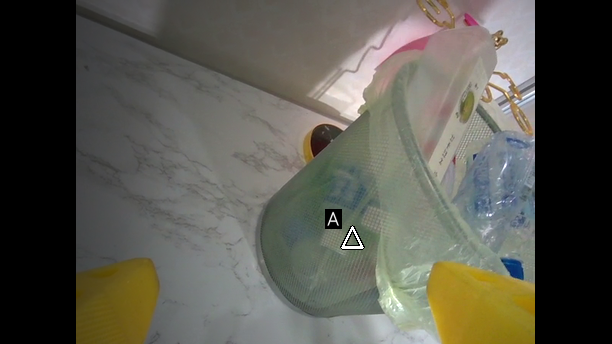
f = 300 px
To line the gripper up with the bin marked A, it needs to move 5.6 centimetres to the right.
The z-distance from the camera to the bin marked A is 28.7 centimetres.
